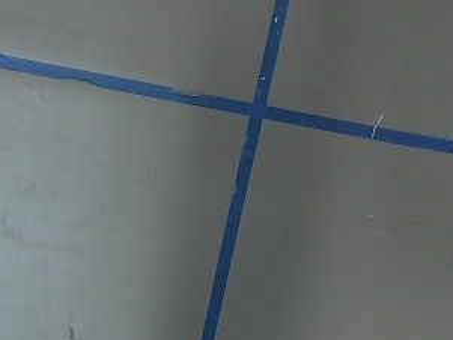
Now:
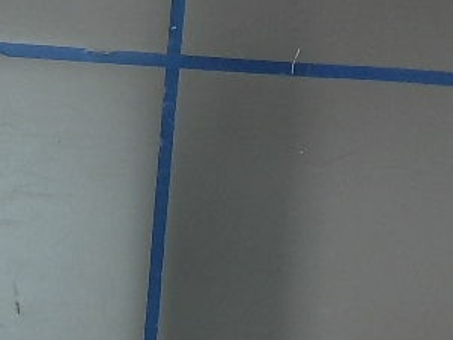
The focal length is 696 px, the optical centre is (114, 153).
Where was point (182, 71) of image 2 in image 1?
[266, 122]
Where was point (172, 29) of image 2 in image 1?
[261, 79]
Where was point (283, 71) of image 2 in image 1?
[364, 134]
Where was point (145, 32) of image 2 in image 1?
[233, 79]
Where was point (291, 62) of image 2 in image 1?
[372, 126]
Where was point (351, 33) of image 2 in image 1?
[435, 105]
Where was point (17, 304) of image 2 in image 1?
[71, 331]
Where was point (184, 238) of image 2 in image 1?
[245, 285]
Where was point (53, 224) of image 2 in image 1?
[118, 257]
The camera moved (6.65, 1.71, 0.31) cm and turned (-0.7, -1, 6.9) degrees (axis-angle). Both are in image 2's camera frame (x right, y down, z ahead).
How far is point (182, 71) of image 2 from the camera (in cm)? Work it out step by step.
In image 1: (266, 122)
Lens distortion: small
Without the rotation = (266, 122) rotated by (0.7, 1, -6.9) degrees = (274, 94)
Shift in x = 274 - 182 = 92 px
Pixels from centre = 274 - 114 = 160 px
Depth = (focal length · move right - pixels from centre · move ahead) / shift = (696 · 6.65 - 160 · 0.31) / 92 = (4628.4 - 49.6) / 92 = 4578.8 / 92 = 49.8 cm
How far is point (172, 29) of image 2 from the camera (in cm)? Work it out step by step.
In image 1: (261, 79)
Lens distortion: small
Without the rotation = (261, 79) rotated by (0.7, 1, -6.9) degrees = (263, 52)
Shift in x = 263 - 172 = 91 px
Pixels from centre = 263 - 114 = 149 px
Depth = (focal length · move right - pixels from centre · move ahead) / shift = (696 · 6.65 - 149 · 0.31) / 91 = (4628.4 - 46.19) / 91 = 4582.21 / 91 = 50.4 cm
